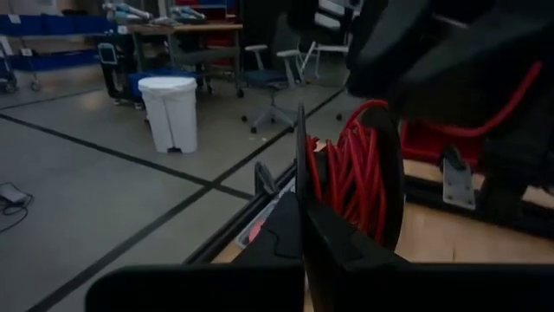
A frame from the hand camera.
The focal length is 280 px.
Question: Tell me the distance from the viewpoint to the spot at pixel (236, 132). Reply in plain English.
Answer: The camera sees the spot at pixel (236, 132) at a depth of 2.93 m.

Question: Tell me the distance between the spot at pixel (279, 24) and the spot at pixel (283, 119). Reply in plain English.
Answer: The distance from the spot at pixel (279, 24) to the spot at pixel (283, 119) is 0.97 m.

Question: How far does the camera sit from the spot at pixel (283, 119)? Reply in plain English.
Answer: Looking through the camera, the spot at pixel (283, 119) is about 3.09 m away.

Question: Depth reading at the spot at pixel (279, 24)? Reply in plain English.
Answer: In camera coordinates, the spot at pixel (279, 24) has a depth of 2.88 m.

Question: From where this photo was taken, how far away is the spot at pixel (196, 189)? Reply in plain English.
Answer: Relative to the camera, the spot at pixel (196, 189) sits at a depth of 1.96 m.

